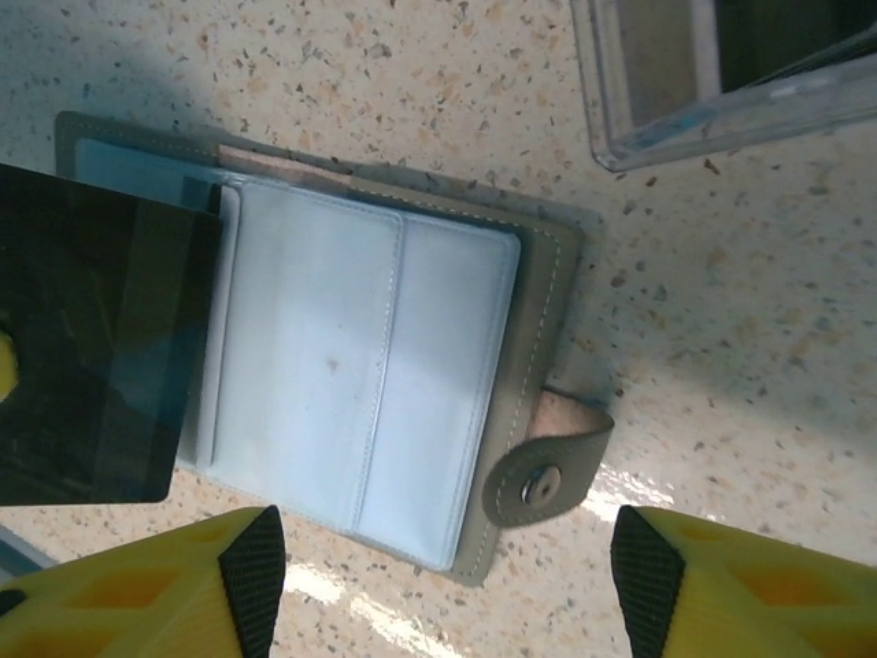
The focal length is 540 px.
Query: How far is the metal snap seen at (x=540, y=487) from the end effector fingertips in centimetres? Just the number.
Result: 2.5
